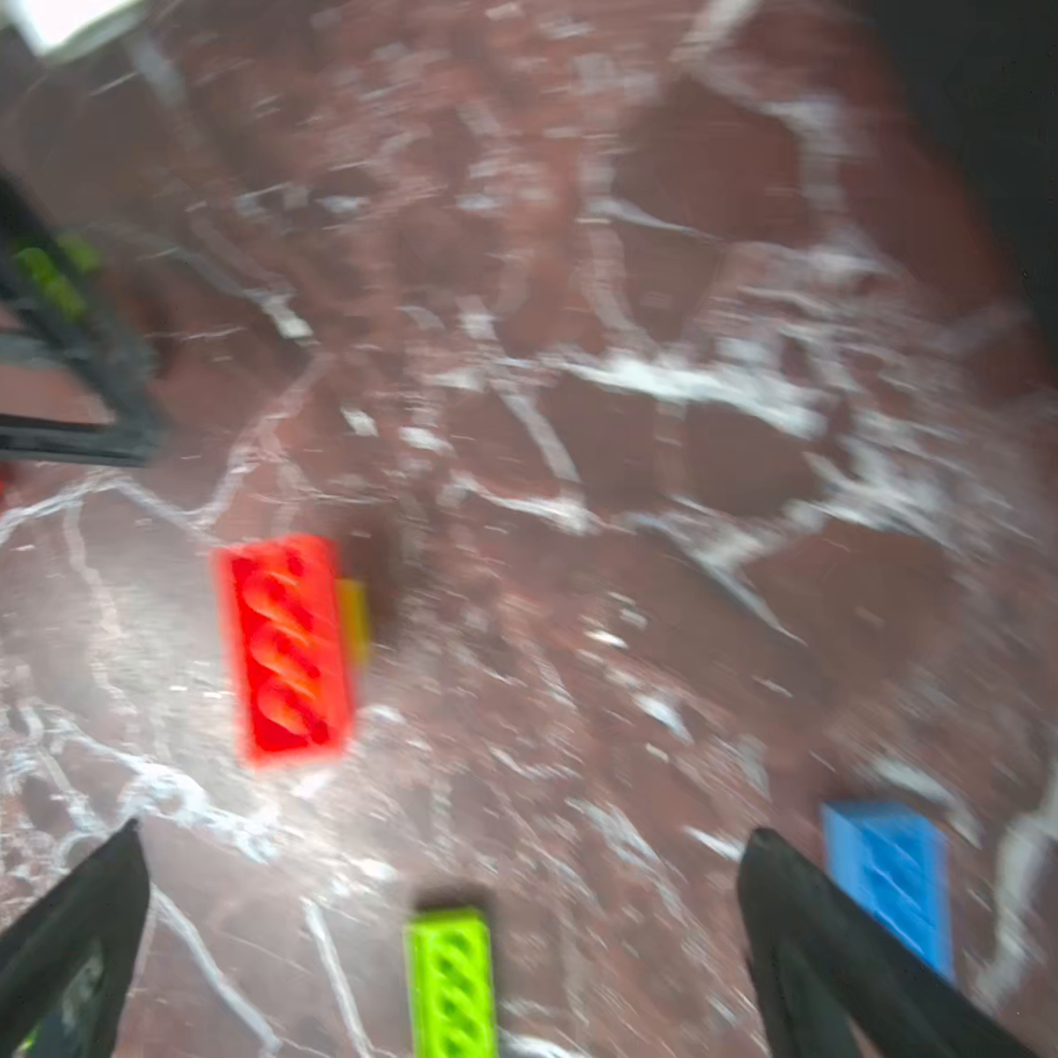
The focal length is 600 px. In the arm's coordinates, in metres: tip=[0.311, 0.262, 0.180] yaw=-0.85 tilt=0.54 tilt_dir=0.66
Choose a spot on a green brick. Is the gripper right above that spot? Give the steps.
Green brick: pixel (451, 997)
Where the gripper would land: (429, 671)
Offset right in the image ≈ 0.011 m
Offset up in the image ≈ -0.125 m
Image right, in the arm's axes = (cos(yaw), sin(yaw)) = (cos(-0.85), sin(-0.85)) = (0.660, -0.751)
Image up, in the arm's axes = (-sin(yaw), cos(yaw)) = (0.751, 0.660)
Move = offset right · image right + offset up · image up = 0.011 · (0.660, -0.751) + (-0.125) · (0.751, 0.660) = (-0.087, -0.091) m
Goal = tip + move = (0.311, 0.262) + (-0.087, -0.091) = (0.224, 0.171) m
Length of the move = √((-0.087)² + (-0.091)²) = 0.126 m
Lined up (within 0.02 m)? 0.126 ≥ 0.02, so no
